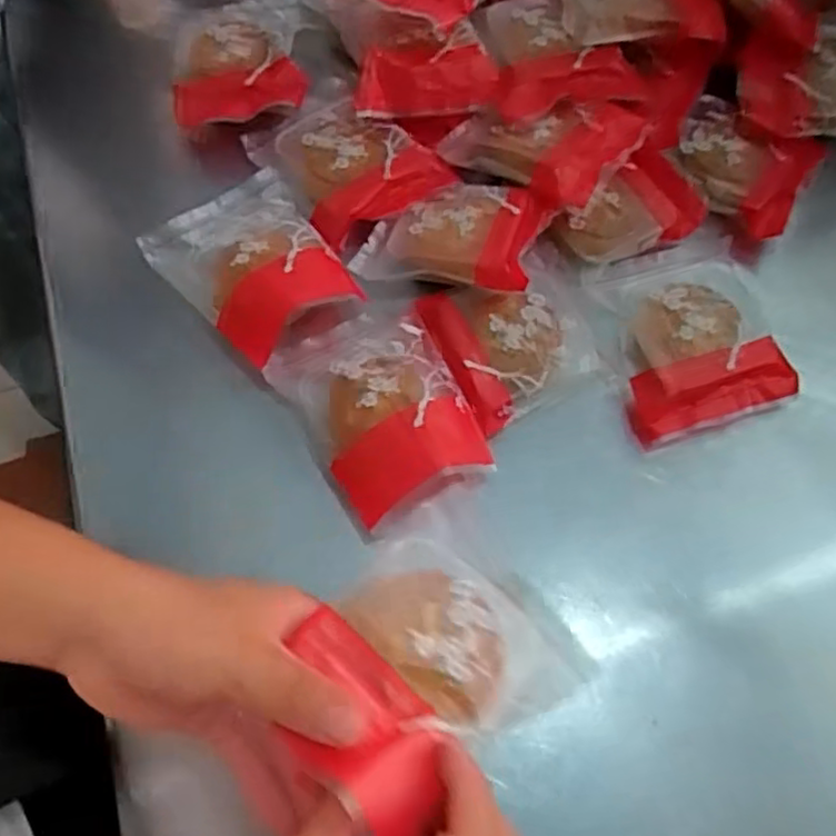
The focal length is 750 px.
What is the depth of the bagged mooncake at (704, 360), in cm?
50.3
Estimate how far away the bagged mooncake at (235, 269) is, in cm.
49.2
